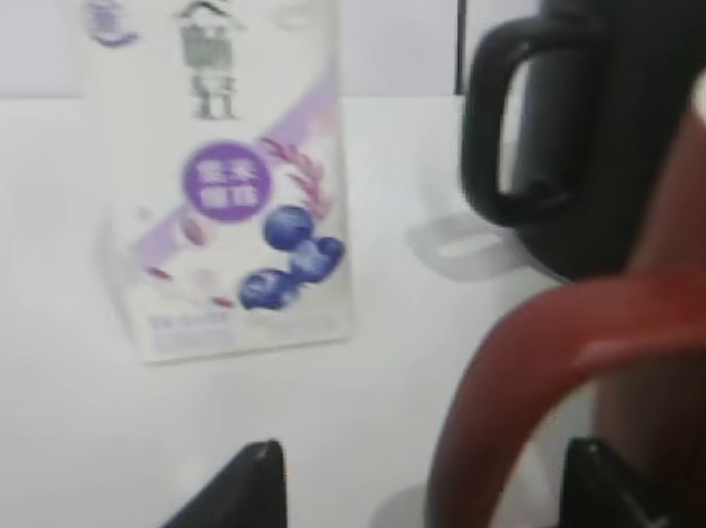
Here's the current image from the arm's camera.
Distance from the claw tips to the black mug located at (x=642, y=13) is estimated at 0.13 m.
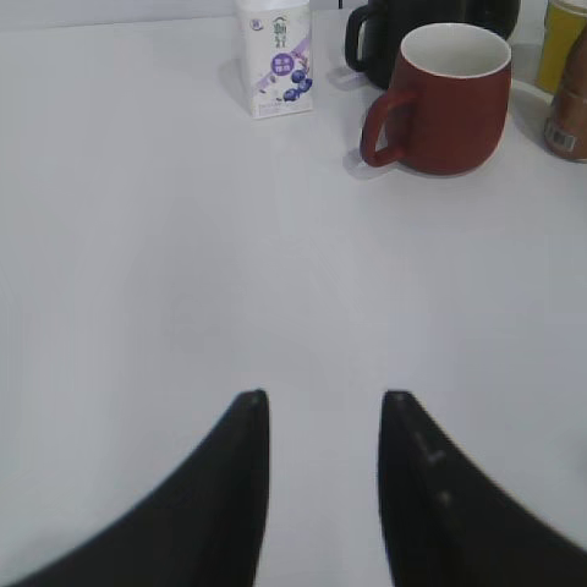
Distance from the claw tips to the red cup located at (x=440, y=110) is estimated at 0.34 m.
